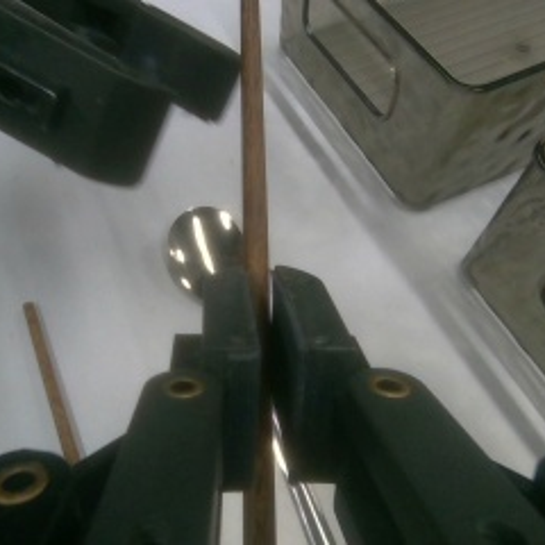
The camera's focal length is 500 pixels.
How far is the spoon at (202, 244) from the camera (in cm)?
23.8
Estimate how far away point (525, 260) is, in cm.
18.7
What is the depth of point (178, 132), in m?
0.281
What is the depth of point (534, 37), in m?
0.302
